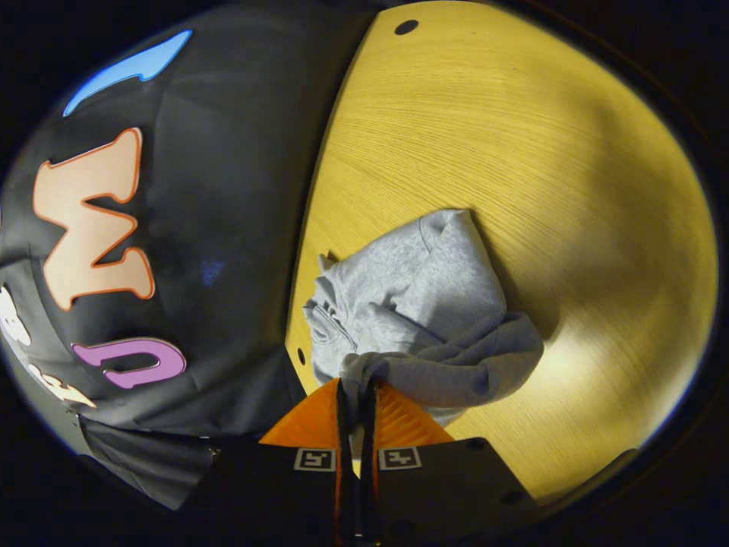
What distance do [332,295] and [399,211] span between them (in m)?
0.174

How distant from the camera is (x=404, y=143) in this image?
239mm

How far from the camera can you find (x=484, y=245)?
18.1 centimetres

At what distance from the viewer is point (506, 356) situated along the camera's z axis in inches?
4.94

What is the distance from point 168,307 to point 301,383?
53.1 centimetres

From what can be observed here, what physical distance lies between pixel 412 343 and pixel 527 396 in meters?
0.121

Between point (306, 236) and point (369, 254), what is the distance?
0.849 ft

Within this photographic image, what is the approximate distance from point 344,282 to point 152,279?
0.379 metres

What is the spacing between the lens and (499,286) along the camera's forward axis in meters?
0.157

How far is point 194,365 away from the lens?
18.97 inches

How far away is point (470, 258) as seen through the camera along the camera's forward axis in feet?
0.553

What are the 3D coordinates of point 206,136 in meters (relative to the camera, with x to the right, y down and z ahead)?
(-0.228, -0.231, 0.246)

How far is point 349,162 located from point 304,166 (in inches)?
4.49

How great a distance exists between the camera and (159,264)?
32.5cm

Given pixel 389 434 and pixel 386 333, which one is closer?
pixel 389 434

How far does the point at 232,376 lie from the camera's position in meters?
0.586

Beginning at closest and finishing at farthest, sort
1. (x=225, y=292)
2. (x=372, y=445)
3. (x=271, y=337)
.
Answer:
(x=372, y=445)
(x=225, y=292)
(x=271, y=337)

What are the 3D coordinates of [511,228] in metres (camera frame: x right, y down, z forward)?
(0.111, -0.039, 0.158)

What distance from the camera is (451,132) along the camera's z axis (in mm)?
184

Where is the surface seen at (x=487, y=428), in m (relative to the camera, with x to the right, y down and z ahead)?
(0.123, 0.171, 0.171)

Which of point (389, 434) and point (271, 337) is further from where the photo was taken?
point (271, 337)

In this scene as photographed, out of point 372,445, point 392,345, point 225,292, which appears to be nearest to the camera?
point 372,445
